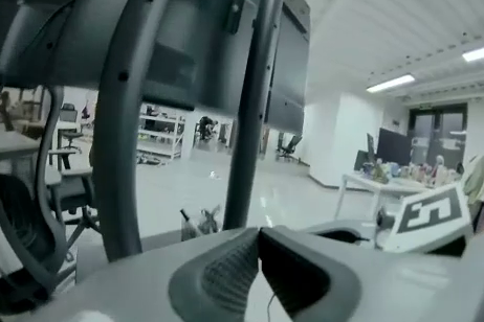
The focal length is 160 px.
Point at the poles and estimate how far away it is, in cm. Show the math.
Position in the image: (256, 91)
Opposite edges: (243, 85), (269, 89)
Apparent size = √((269 − 243)² + (89 − 85)²) = 26 px
True size ≈ 4.8 cm
Distance from the camera = focal length × true size / apparent size = 160 × 4.8 / 26 = 29.5 cm
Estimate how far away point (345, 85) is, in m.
3.245
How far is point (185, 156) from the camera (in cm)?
398.2
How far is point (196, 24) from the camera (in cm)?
23.9
